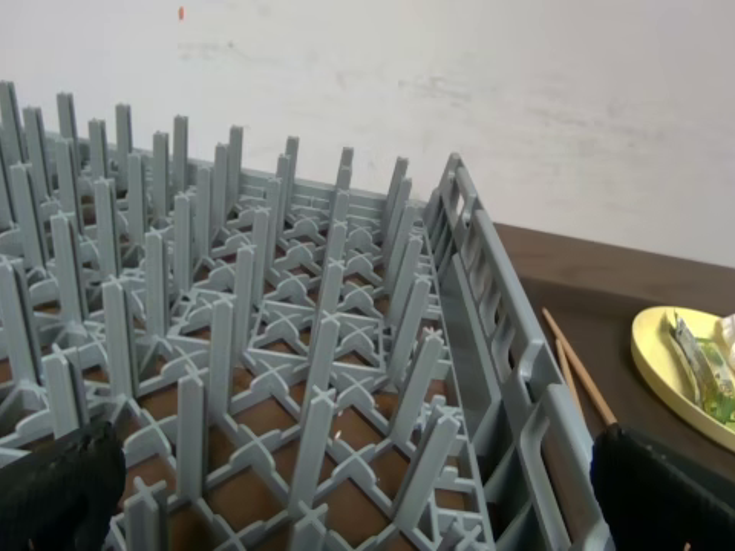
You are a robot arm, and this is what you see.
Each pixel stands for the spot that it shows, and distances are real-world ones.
### I'm wondering how far point (333,462) is from point (161,407). No need to be exact.
~10 cm.

### How much farther off is point (516,213) than point (161,150)? No need to be exact.
~18 cm.

### Depth estimate for point (509,170), please. No need to be exact.
~59 cm.

